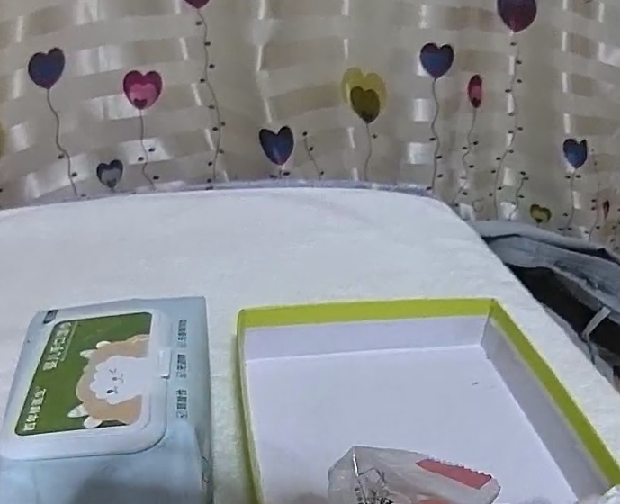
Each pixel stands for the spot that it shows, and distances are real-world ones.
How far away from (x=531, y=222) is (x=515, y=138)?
0.152 metres

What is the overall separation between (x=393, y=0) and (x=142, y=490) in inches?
24.90

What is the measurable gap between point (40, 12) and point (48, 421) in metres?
0.543

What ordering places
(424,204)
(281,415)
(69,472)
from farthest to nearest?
1. (424,204)
2. (281,415)
3. (69,472)

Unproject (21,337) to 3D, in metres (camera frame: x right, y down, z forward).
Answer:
(-0.189, 0.043, 0.322)

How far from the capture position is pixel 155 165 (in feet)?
2.260

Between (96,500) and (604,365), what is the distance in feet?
1.938

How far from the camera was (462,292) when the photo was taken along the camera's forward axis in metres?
0.389

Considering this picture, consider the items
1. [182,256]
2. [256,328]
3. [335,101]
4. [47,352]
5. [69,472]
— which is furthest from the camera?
[335,101]

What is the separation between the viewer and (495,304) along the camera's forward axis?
1.023 feet

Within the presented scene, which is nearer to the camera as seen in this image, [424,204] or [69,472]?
[69,472]

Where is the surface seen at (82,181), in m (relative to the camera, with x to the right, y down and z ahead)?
(-0.281, -0.097, 0.642)

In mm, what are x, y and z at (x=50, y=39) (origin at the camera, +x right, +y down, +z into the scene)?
(-302, -255, 556)

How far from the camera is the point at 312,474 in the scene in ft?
0.772

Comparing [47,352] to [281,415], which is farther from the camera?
[281,415]

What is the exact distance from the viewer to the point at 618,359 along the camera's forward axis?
568 mm

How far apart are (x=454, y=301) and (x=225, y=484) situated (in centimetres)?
16.7

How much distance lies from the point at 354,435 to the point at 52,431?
14.7 cm

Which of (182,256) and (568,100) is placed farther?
(568,100)

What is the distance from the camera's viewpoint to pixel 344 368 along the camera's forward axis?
0.301 m

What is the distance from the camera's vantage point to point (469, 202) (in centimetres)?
83.5

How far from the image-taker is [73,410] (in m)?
0.177

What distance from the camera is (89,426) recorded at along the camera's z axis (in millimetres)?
171
